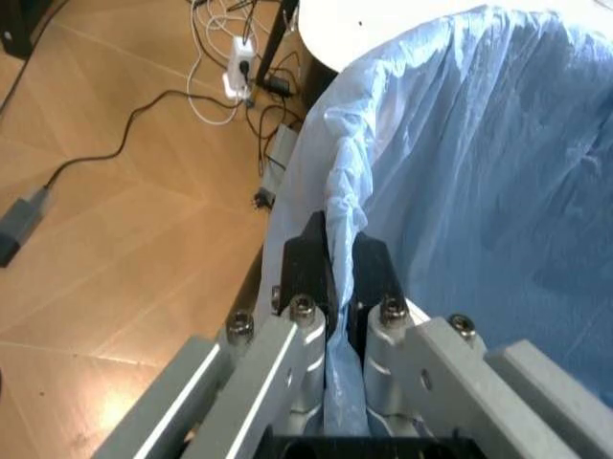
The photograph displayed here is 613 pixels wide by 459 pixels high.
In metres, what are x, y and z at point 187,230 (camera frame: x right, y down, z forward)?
(-0.350, -0.001, 0.921)

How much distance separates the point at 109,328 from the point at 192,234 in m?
0.281

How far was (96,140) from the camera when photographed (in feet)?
3.009

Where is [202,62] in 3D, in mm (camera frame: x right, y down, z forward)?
(-395, -490, 1191)

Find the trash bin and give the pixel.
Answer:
(479, 153)

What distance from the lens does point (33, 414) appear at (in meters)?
0.645

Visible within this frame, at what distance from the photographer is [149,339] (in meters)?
0.778

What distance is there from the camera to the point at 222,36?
1.287 m

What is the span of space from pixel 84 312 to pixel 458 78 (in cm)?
87.7

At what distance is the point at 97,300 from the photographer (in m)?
0.766

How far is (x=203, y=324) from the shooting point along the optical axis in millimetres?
840

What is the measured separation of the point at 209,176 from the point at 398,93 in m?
0.948

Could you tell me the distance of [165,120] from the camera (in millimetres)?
1033

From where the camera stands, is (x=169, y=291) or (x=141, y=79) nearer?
(x=169, y=291)

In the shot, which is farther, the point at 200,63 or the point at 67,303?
the point at 200,63

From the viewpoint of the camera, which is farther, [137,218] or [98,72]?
[98,72]

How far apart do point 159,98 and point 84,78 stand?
219 millimetres

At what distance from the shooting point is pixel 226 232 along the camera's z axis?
966mm
